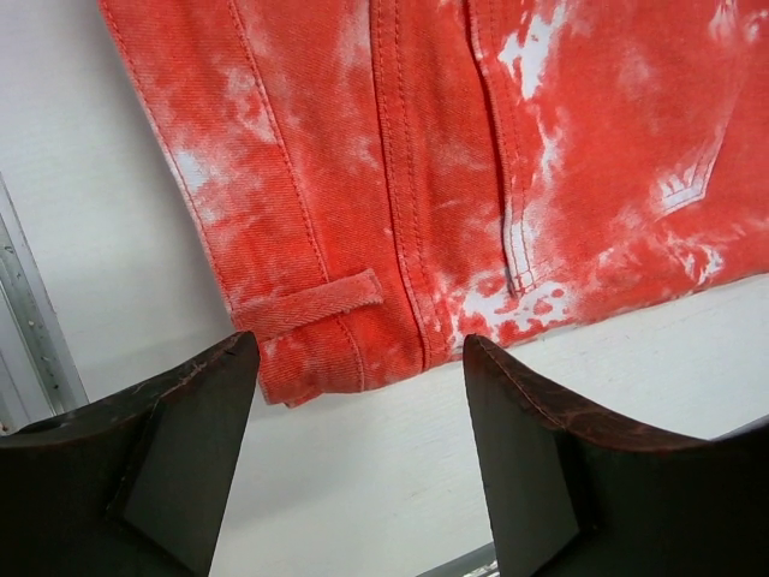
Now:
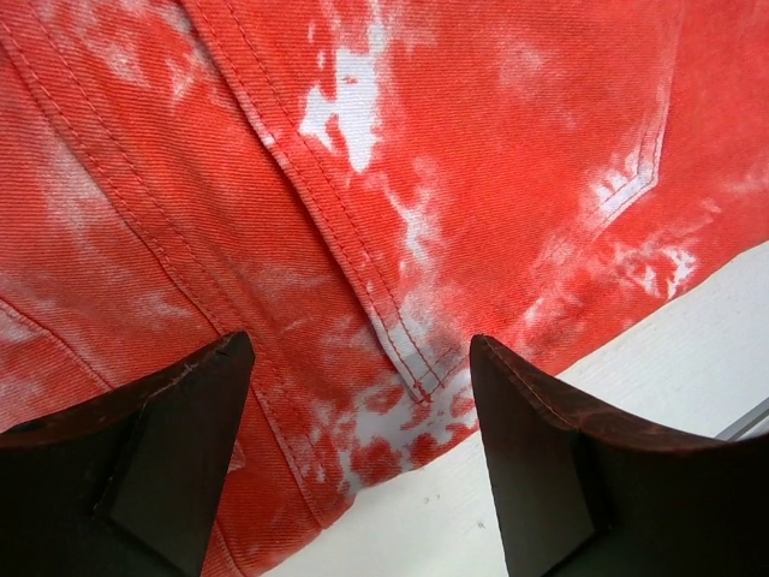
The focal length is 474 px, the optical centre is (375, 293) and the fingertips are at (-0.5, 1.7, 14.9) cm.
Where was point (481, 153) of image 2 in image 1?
[595, 123]
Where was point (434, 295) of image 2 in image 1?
[546, 211]
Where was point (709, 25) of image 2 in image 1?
[757, 100]
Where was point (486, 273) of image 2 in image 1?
[582, 210]
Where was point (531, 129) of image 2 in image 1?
[629, 122]
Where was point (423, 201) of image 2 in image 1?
[557, 137]
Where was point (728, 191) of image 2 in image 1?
[752, 224]
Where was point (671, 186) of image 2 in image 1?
[712, 204]
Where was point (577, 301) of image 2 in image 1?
[637, 260]
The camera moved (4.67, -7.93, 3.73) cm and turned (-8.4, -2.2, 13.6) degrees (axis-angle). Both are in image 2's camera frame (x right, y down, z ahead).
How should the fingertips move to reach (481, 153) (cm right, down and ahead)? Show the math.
Same point in image 1: (595, 123)
Lens distortion: small
Corrected for the turn = (595, 123) rotated by (8.4, 2.2, -13.6) degrees = (576, -19)
Parallax in y = -19 - 153 = -172 px
Pixels from centre = -19 - 293 = -312 px
Depth = (focal length * move down - pixels from centre * move ahead) / parallax = (474 * (-7.93) - (-312) * 3.73) / (-172) = (-3758.82 - (-1163.76)) / (-172) = -2595.06 / (-172) = 15.1 cm
Right of the camera = (x - centre x) * depth / focal length = (481 - 375) * 15.1 / 474 = 3.4 cm
Down from the camera = (y - centre y) * depth / focal length = (153 - 293) * 15.1 / 474 = -4.5 cm
Offset = (right, down, depth) - fingertips = (3.4, -4.5, 15.1) - (-0.5, 1.7, 14.9) = (3.9, -6.2, 0.2) cm
Would closing now pinch that exact spot? no
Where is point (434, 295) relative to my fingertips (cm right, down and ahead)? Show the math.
Same point in image 1: (546, 211)
Lens distortion: small
Corrected for the turn = (546, 211) rotated by (8.4, 2.2, -13.6) degrees = (541, 93)
Parallax in y = 93 - 295 = -202 px
Pixels from centre = 93 - 293 = -200 px
Depth = (focal length * move down - pixels from centre * move ahead) / parallax = (474 * (-7.93) - (-200) * 3.73) / (-202) = (-3758.82 - (-746)) / (-202) = -3012.82 / (-202) = 14.9 cm
Right of the camera = (x - centre x) * depth / focal length = (434 - 375) * 14.9 / 474 = 1.9 cm
Down from the camera = (y - centre y) * depth / focal length = (295 - 293) * 14.9 / 474 = 0.1 cm
Offset = (right, down, depth) - fingertips = (1.9, 0.1, 14.9) - (-0.5, 1.7, 14.9) = (2.4, -1.6, 0.0) cm
Would closing now pinch that exact spot? maybe
